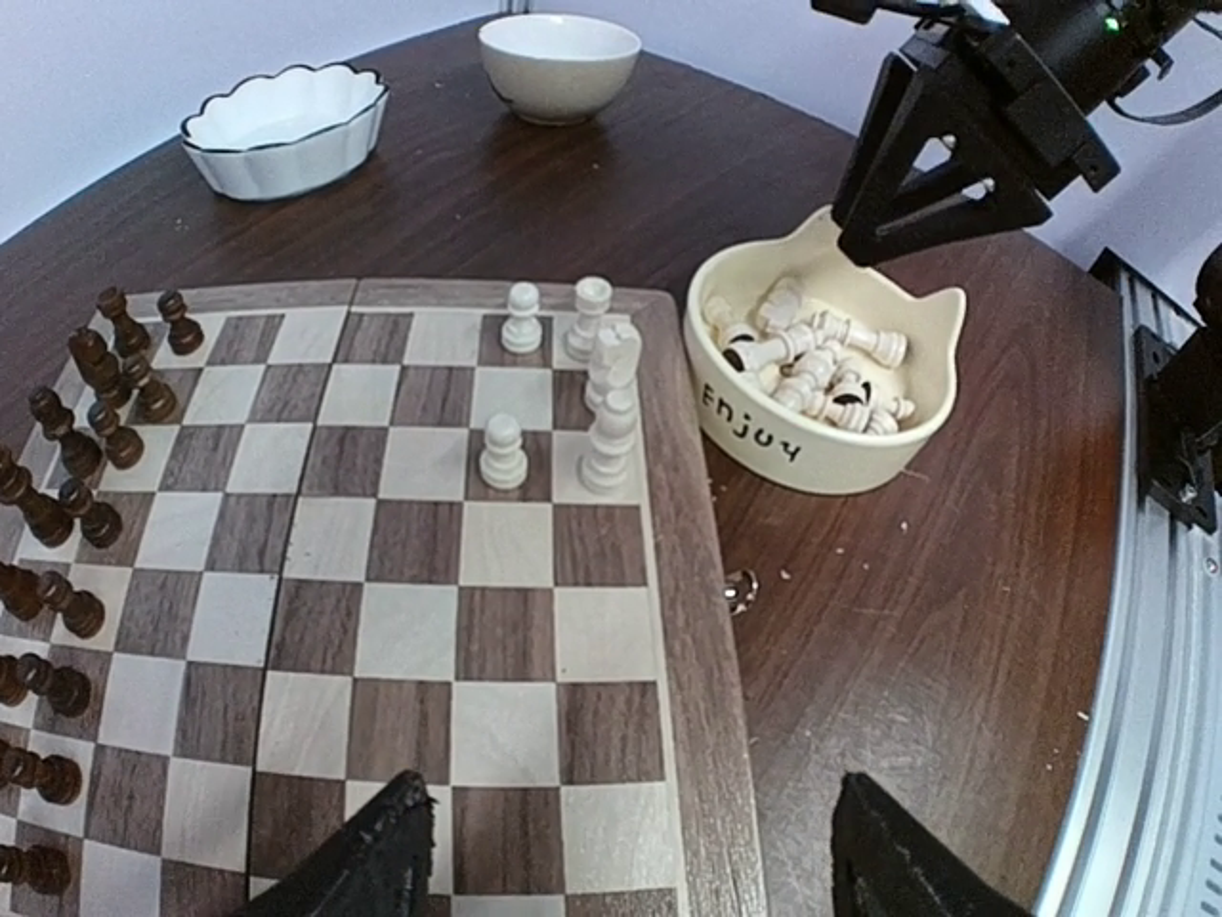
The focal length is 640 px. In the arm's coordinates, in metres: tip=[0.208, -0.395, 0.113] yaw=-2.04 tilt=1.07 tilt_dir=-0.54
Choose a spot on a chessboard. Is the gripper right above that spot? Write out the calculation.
Chessboard: at (291, 606)
Where the gripper would land: (597, 845)
Gap right in the picture ≈ -0.097 m
Gap up in the picture ≈ 0.061 m
Picture right, in the arm's axes = (cos(yaw), sin(yaw)) = (cos(-2.04), sin(-2.04)) = (-0.452, -0.892)
Picture up, in the arm's axes = (-sin(yaw), cos(yaw)) = (0.892, -0.452)
Move = gap right × picture right + gap up × picture up = -0.097 × (-0.452, -0.892) + 0.061 × (0.892, -0.452) = (0.098, 0.059) m
New position = tip + move = (0.208, -0.395) + (0.098, 0.059) = (0.306, -0.336) m
Length of the move = √(0.098² + 0.059²) = 0.114 m
Lined up (within 0.02 m)? 0.114 ≥ 0.02, so no
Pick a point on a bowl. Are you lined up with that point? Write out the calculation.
Bowl: at (558, 67)
Where the gripper would land: (597, 845)
Gap right in the picture ≈ -0.047 m
Gap up in the picture ≈ 0.413 m
Picture right, in the arm's axes = (cos(yaw), sin(yaw)) = (cos(-2.04), sin(-2.04)) = (-0.452, -0.892)
Picture up, in the arm's axes = (-sin(yaw), cos(yaw)) = (0.892, -0.452)
Move = gap right × picture right + gap up × picture up = -0.047 × (-0.452, -0.892) + 0.413 × (0.892, -0.452) = (0.390, -0.145) m
New position = tip + move = (0.208, -0.395) + (0.390, -0.145) = (0.598, -0.540) m
Length of the move = √(0.390² + (-0.145)²) = 0.416 m
Lined up (within 0.02 m)? 0.416 ≥ 0.02, so no
